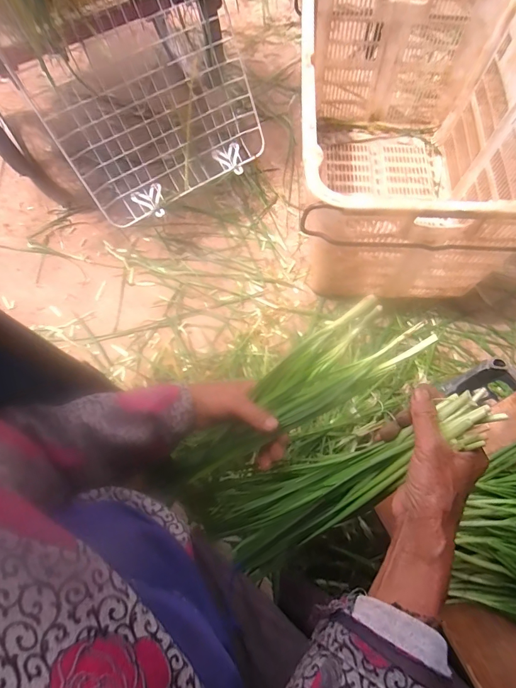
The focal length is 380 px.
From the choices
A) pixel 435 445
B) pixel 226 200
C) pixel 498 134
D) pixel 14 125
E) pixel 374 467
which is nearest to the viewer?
pixel 435 445

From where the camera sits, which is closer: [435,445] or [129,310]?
[435,445]

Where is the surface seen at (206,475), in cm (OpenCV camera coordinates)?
(-6.1, 16.2, 45.5)

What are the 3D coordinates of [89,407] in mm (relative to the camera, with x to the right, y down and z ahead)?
(-184, 72, 426)

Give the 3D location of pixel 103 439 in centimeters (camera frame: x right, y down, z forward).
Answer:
(-16.5, 10.4, 41.2)

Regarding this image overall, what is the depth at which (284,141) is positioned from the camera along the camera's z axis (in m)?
1.199

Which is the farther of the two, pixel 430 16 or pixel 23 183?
pixel 23 183

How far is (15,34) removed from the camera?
789 mm

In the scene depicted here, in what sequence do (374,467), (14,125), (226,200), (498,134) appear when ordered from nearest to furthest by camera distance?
(374,467) < (498,134) < (226,200) < (14,125)

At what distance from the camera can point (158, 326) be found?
0.951 meters

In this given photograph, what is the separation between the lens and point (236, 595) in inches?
13.96

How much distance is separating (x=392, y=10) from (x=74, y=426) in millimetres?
1197

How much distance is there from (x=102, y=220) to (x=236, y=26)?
881mm

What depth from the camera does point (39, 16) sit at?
74.8cm

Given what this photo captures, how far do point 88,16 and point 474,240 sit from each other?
2.947ft

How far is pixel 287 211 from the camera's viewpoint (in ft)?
3.580

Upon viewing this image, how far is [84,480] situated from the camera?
0.400m

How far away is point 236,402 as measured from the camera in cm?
43.4

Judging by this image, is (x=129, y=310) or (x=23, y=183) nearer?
(x=129, y=310)

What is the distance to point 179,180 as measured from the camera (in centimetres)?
96.3

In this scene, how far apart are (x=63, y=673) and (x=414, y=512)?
0.250 meters

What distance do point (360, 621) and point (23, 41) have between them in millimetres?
1097

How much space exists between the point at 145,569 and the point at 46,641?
4.26 inches
